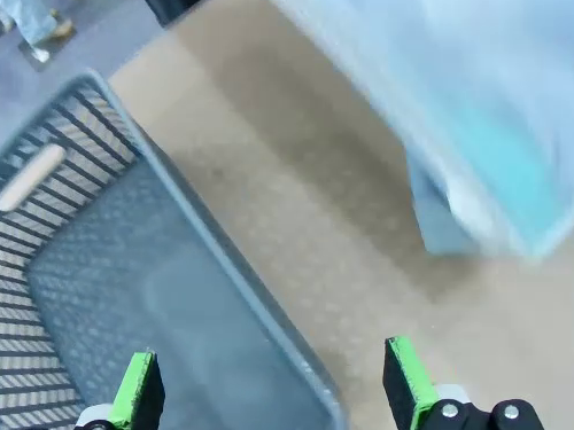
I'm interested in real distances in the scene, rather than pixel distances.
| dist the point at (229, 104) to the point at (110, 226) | 16.2 centimetres |
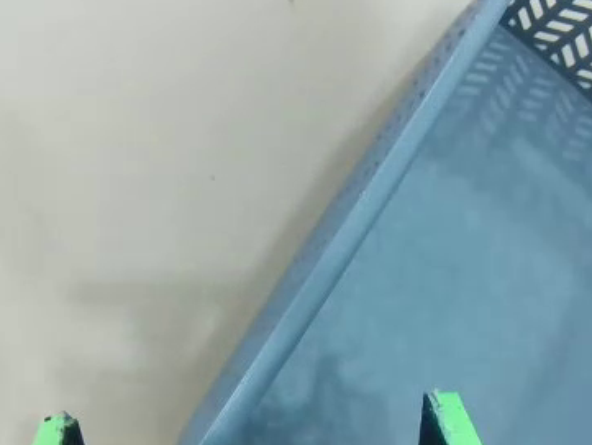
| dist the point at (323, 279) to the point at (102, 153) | 15.5 centimetres |
